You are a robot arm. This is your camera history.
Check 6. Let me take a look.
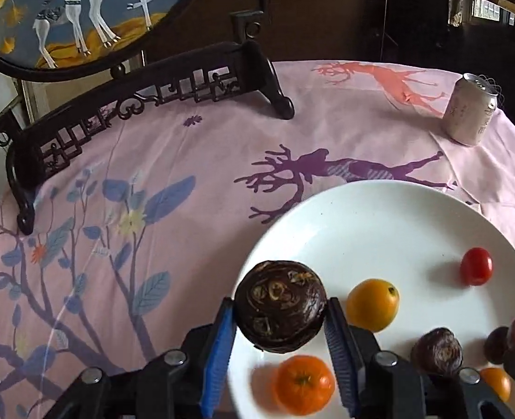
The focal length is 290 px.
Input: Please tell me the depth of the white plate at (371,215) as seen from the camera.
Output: ~22.6 cm
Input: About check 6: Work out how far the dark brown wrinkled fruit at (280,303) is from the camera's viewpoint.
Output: ~10.6 cm
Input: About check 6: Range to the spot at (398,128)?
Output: ~33.1 cm
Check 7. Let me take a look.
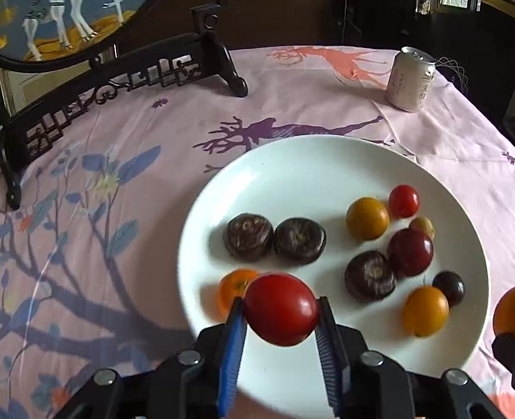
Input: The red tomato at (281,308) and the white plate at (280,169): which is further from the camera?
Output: the white plate
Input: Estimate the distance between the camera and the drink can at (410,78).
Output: ~33.2 cm
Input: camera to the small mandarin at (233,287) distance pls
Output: ~18.4 cm
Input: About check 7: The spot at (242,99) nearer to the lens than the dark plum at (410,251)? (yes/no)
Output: no
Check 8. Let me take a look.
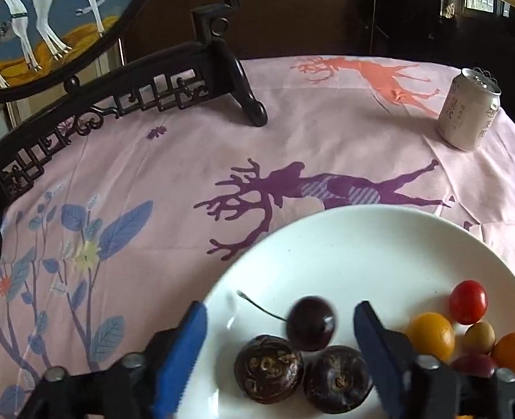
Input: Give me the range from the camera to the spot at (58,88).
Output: ~84.8 cm
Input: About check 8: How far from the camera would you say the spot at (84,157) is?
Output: ~31.2 cm
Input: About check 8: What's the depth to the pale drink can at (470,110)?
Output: ~23.7 cm
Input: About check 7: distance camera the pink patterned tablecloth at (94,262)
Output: ~23.9 cm
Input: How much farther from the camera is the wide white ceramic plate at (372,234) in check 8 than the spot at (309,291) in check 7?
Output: 7.9 cm
